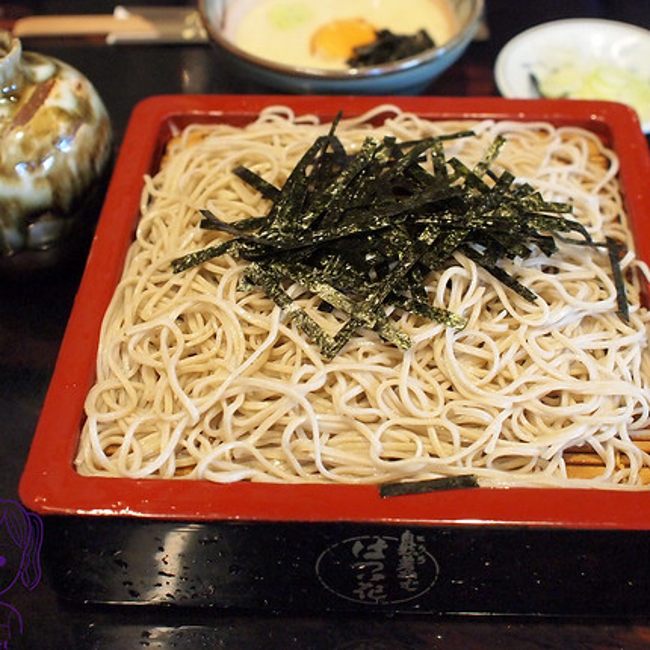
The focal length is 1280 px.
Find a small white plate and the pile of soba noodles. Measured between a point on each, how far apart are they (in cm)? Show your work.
Small white plate: pixel (602, 56), depth ≈ 61.3 cm
Pile of soba noodles: pixel (375, 392), depth ≈ 41.3 cm
Gap in the image plane ≈ 18.2 cm
Depth gap = 61.3 − 41.3 = 20.0 cm
Distance = √(gap in the image plane² + depth gap²) = √(18.2² + 20.0²) = 27.0 cm
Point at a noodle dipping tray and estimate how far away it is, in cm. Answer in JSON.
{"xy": [359, 519], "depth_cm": 37.3}
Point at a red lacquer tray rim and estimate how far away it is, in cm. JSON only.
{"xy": [365, 501], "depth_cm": 37.6}
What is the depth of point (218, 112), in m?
0.512
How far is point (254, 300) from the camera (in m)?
0.434
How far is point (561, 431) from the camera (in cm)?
40.6
